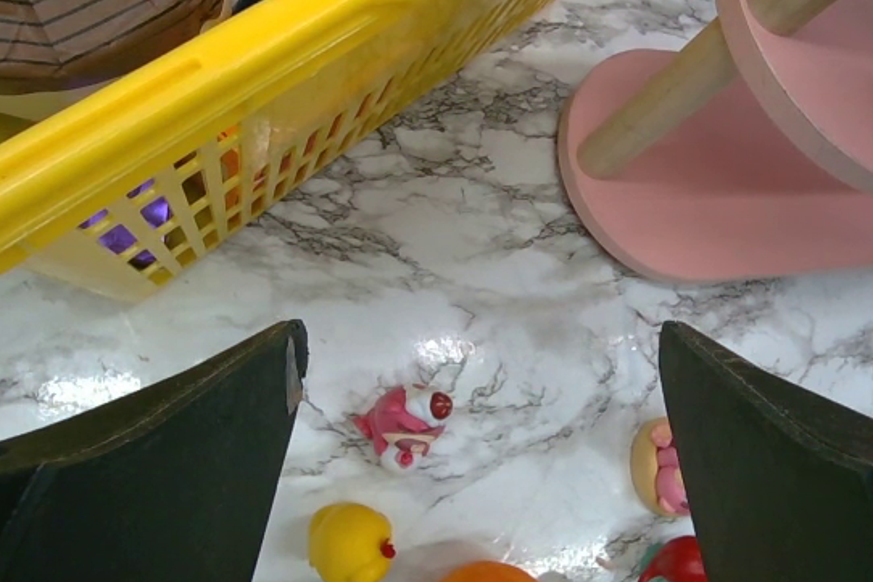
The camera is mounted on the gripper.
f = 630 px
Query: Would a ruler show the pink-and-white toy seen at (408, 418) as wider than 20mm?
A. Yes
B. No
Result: A
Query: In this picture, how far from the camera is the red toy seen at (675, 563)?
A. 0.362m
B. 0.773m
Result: A
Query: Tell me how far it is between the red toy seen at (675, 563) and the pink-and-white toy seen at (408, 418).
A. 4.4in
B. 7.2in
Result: B
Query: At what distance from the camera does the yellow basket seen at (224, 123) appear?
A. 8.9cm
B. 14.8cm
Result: B
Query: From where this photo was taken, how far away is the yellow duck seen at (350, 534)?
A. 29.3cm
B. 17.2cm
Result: A
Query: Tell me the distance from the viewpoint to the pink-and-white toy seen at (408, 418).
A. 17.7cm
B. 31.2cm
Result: B
